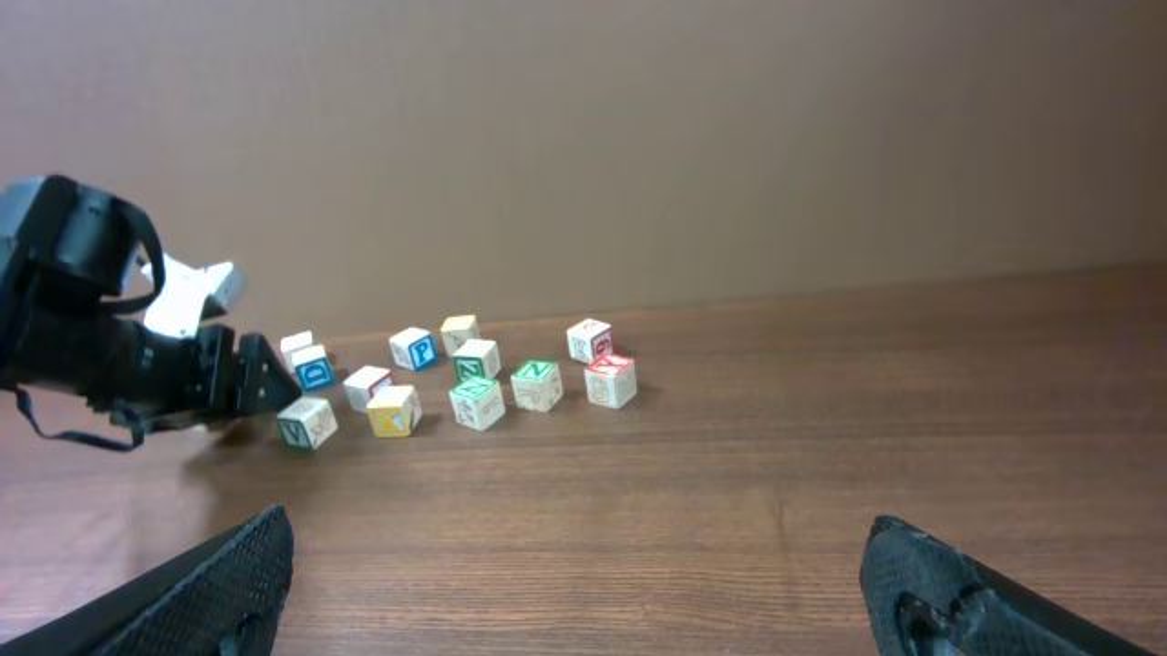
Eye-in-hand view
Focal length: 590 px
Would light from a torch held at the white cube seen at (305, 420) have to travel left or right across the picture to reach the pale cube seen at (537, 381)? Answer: Right.
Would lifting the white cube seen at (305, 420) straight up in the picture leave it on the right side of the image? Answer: No.
